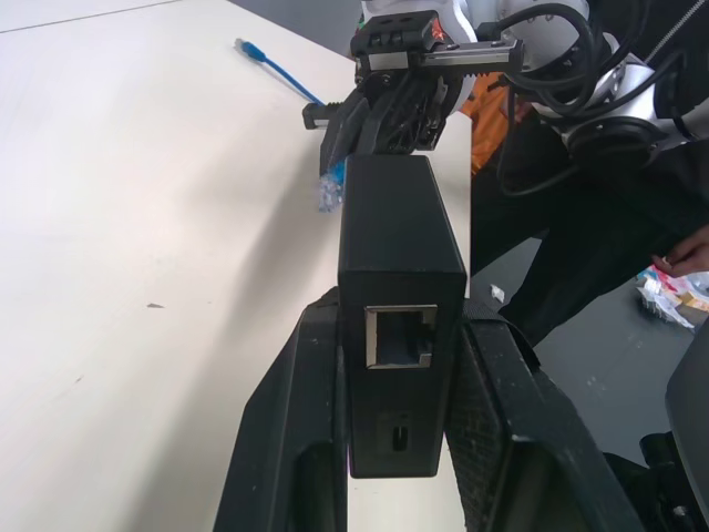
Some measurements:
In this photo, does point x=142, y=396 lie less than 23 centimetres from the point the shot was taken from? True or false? true
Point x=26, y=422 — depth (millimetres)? 161 millimetres
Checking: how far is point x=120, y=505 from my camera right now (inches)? 6.0 inches
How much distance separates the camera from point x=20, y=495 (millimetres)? 145 millimetres
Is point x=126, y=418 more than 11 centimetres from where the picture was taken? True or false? true
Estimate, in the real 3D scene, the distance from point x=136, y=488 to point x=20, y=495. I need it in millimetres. 35 millimetres
